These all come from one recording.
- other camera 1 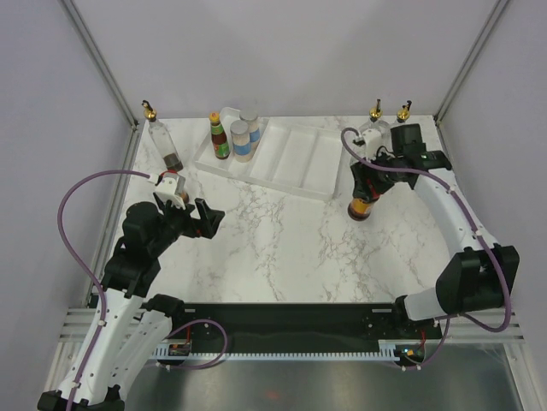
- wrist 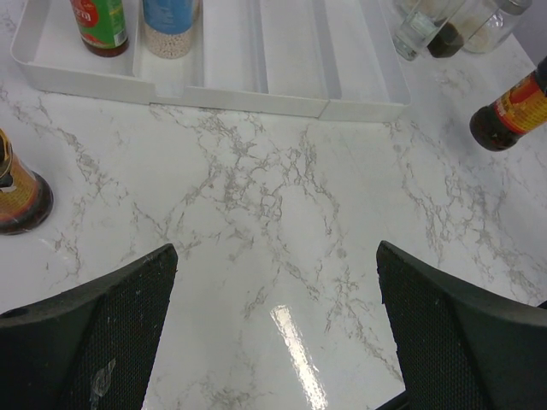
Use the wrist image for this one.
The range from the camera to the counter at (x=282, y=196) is 16.4 inches.
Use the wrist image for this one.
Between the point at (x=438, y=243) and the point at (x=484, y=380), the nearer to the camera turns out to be the point at (x=484, y=380).
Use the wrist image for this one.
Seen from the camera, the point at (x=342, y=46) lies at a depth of 21.2 inches.
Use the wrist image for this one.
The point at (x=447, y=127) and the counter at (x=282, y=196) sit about 12.7 inches from each other.
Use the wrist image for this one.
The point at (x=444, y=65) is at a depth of 23.6 inches.
